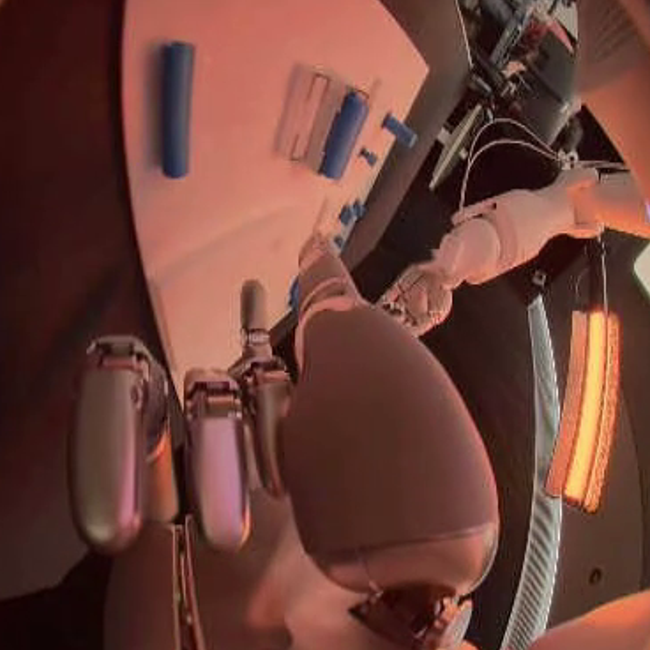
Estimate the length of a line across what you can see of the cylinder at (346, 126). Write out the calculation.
Physical span ≈ 6.5 cm
Edge pixels: (327, 175), (360, 92)
Apparent span = √((360 − 327)² + (175 − 92)²) = 89 px
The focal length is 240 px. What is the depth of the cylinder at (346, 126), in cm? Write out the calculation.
Distance = focal length × physical span / apparent span = 240 × 6.5 / 89 = 17.5 cm
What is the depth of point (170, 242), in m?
0.137
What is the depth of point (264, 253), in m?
0.243
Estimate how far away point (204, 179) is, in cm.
12.7
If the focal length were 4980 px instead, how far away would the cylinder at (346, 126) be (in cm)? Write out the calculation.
Distance = focal length × physical span / apparent span = 4980 × 6.5 / 89 = 363.7 cm
